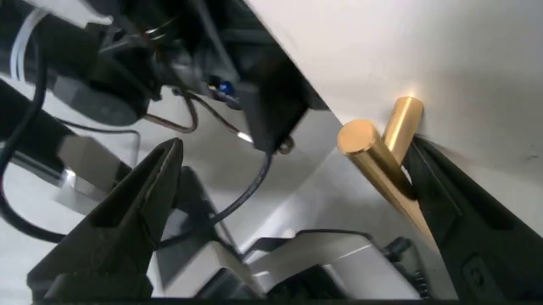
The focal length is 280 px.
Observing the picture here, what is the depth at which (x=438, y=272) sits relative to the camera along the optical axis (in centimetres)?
62.2

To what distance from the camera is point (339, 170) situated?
0.863m

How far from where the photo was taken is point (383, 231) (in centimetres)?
71.7

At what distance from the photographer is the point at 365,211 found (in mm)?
767

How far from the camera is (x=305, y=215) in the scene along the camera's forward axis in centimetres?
86.5

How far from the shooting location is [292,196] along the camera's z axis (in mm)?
920
